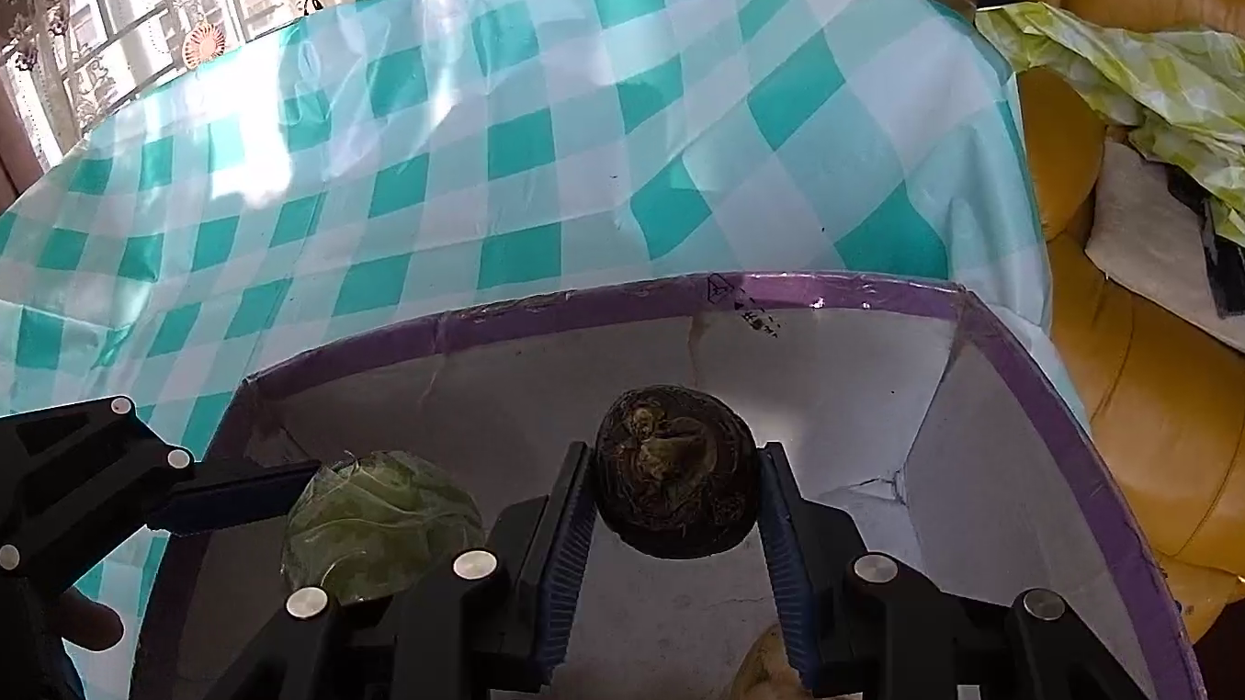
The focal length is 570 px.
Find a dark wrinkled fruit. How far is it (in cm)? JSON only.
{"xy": [673, 456], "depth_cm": 10.7}
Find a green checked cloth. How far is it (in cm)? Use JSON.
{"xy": [649, 111], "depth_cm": 39.0}
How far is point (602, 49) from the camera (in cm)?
42.2
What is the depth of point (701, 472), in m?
0.11
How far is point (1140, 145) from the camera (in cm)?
69.8
